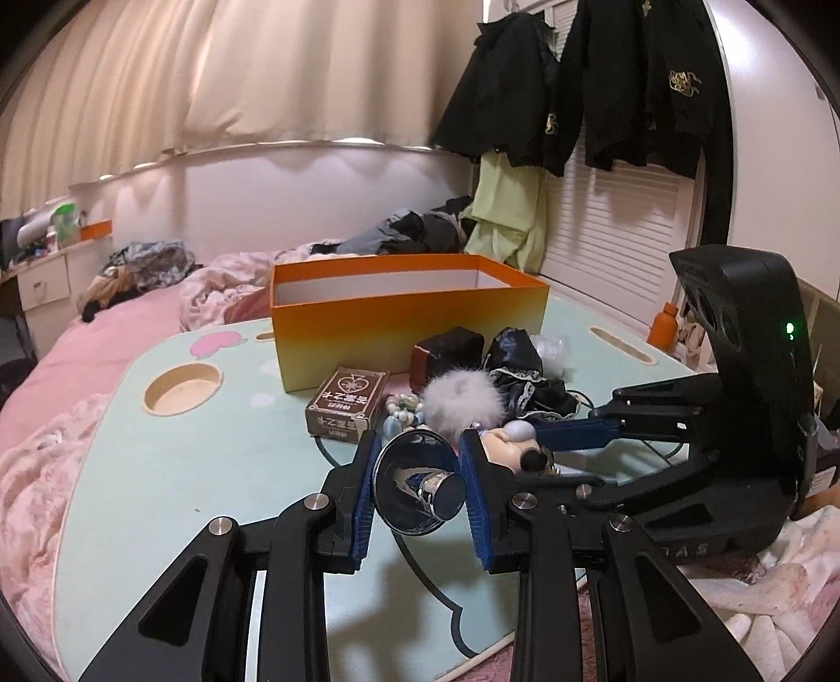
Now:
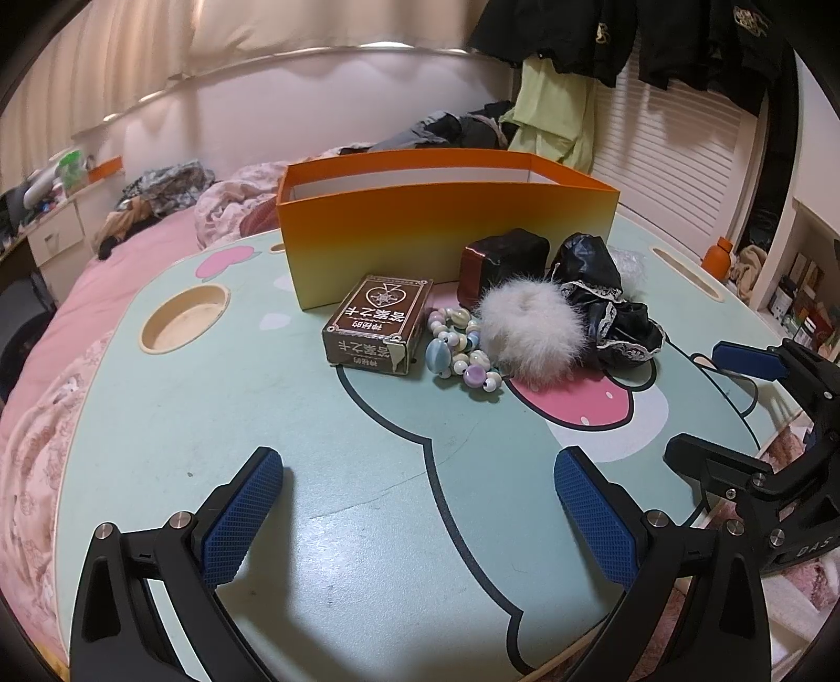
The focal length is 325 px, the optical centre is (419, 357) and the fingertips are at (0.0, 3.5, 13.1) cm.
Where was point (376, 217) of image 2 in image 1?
[346, 322]
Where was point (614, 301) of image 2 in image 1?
[532, 381]
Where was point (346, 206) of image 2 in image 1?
[325, 312]
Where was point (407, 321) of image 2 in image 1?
[369, 403]
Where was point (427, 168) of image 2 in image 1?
[390, 274]
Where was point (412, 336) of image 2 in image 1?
[373, 414]
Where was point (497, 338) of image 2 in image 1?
[436, 415]
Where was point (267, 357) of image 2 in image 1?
[258, 426]
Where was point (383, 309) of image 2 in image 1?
[351, 394]
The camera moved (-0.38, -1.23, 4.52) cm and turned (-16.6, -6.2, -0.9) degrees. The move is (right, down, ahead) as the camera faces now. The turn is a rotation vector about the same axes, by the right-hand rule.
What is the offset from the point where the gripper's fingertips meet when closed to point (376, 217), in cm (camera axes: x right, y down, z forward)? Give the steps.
In image 1: (346, 322)
Lens distortion: small
Corrected for the turn = (346, 322) rotated by (16.6, 6.2, 0.9) degrees = (380, 221)
Disparity in x = 380 − 376 = 4 px, too small to triangulate
Depth ≈ 15.2 cm
Right of the camera ≈ -2.2 cm
Down from the camera ≈ -7.1 cm
Offset = (right, down, depth) − fingertips = (-2.2, -7.1, 15.2) − (0.0, 3.5, 13.1) = (-2.2, -10.6, 2.1) cm
Would closing now pinch that exact spot? no
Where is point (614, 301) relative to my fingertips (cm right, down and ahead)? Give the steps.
In image 1: (532, 381)
Lens distortion: too large to triangulate
Depth ≈ 13.7 cm
Right of the camera ≈ 9.6 cm
Down from the camera ≈ -2.7 cm
Offset = (right, down, depth) − fingertips = (9.6, -2.7, 13.7) − (0.0, 3.5, 13.1) = (9.6, -6.2, 0.6) cm
Would closing now pinch that exact spot? no
